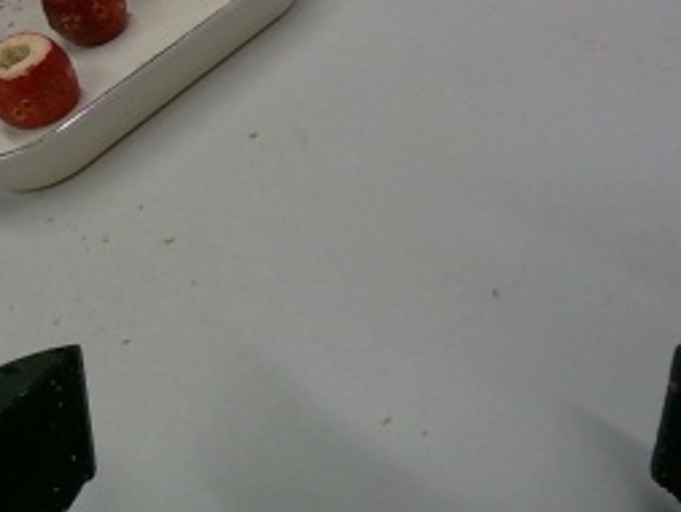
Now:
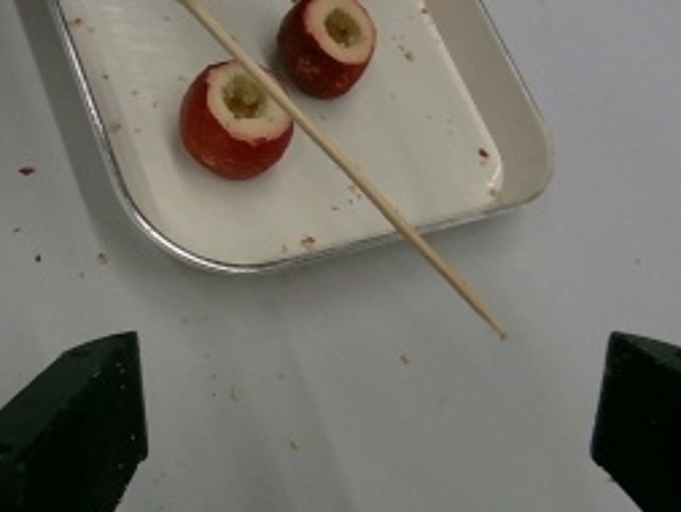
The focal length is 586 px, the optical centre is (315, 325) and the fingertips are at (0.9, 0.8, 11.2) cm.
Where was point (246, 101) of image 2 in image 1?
[16, 57]
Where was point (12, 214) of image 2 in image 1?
out of view
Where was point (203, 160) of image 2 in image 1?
[18, 120]
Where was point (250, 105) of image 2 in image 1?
[20, 58]
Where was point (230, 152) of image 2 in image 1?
[17, 93]
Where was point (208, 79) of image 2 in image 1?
out of view
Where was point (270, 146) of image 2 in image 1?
[45, 69]
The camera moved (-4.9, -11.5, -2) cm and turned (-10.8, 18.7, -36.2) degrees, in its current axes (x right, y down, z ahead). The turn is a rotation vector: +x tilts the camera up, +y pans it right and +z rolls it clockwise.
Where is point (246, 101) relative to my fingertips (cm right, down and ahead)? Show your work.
Match in image 1: (16, 57)
Lens distortion: small
Without the rotation = (16, 57) rotated by (10.8, -18.7, 36.2) degrees = (29, -420)
Parallax in y = -420 - 101 = -521 px
Pixels from centre = -420 - 325 = -745 px
Depth = (focal length * move down - pixels from centre * move ahead) / parallax = (586 * (-11.5) - (-745) * (-2)) / (-521) = (-6739 - 1490) / (-521) = -8229 / (-521) = 15.8 cm
Right of the camera = (x - centre x) * depth / focal length = (246 - 315) * 15.8 / 586 = -1.9 cm
Down from the camera = (y - centre y) * depth / focal length = (101 - 325) * 15.8 / 586 = -6.0 cm
From the fingertips = (right, down, depth) - fingertips = (-1.9, -6.0, 15.8) - (0.9, 0.8, 11.2) = (-2.8, -6.8, 4.6) cm
Between the fingers? no
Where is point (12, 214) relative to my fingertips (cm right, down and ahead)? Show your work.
Match in image 1: out of view, so can't triangulate
Estimated depth ~ 14.5 cm
Right of the camera = (x - centre x) * depth / focal length = (12 - 315) * 14.5 / 586 = -7.5 cm
Down from the camera = (y - centre y) * depth / focal length = (214 - 325) * 14.5 / 586 = -2.7 cm
From the fingertips = (right, down, depth) - fingertips = (-7.5, -2.7, 14.5) - (0.9, 0.8, 11.2) = (-8.4, -3.5, 3.3) cm
Between the fingers? no
